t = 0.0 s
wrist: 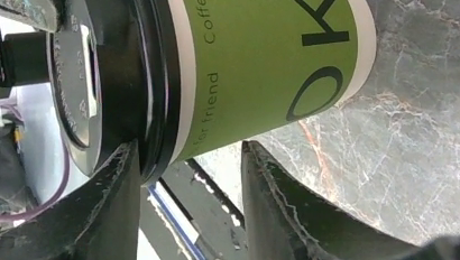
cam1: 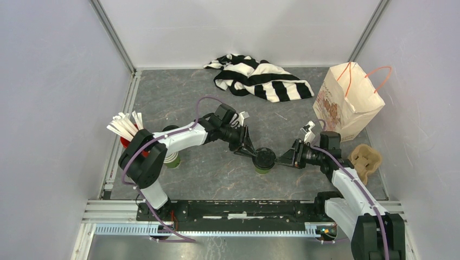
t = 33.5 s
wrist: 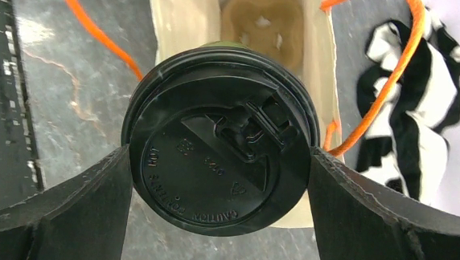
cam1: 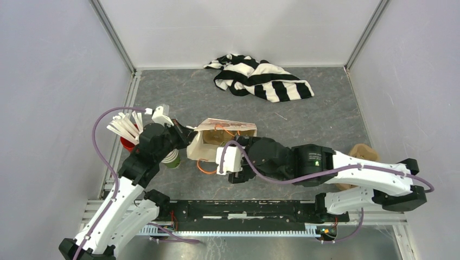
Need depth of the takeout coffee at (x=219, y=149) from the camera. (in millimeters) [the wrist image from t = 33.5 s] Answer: 147mm from the camera.
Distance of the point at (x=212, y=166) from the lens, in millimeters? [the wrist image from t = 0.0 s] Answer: Depth: 334mm.
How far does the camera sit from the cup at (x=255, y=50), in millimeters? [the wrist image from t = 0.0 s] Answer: Estimated at 156mm.
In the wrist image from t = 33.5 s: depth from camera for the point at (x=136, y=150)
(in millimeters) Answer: The point at (x=136, y=150) sits about 144mm away.
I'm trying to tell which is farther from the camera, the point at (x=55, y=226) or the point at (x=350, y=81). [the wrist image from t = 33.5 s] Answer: The farther one is the point at (x=350, y=81).
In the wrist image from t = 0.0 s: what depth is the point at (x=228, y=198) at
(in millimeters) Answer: The point at (x=228, y=198) sits about 325mm away.
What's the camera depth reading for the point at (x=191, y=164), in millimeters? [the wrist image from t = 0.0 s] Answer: Around 360mm.
